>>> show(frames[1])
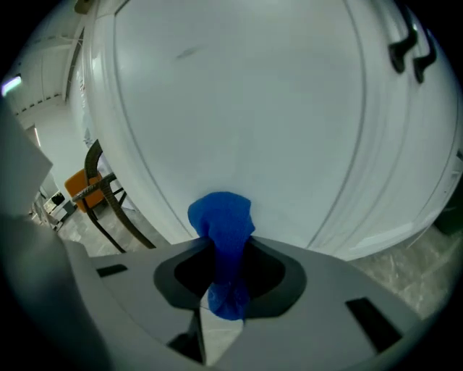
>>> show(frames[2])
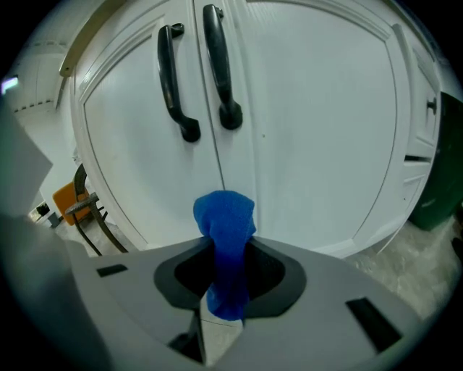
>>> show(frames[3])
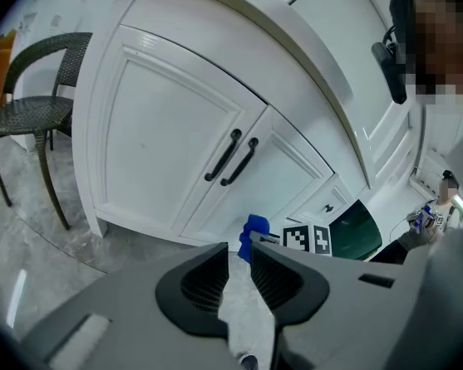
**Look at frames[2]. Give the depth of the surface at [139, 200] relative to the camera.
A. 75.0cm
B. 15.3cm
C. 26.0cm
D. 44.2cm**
B

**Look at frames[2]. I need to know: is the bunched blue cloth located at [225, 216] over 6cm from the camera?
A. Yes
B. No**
A

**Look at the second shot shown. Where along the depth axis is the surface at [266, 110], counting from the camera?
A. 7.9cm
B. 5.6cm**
A

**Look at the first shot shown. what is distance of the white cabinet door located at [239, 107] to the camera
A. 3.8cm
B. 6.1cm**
B

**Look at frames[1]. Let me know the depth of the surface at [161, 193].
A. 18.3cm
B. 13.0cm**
B

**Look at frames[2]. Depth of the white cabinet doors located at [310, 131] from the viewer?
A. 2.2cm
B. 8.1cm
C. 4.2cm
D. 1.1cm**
B

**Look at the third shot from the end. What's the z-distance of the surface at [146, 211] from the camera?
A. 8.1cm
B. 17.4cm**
B

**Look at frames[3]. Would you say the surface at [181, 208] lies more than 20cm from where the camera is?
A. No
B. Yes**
B

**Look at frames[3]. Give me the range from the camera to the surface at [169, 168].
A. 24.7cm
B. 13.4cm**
A

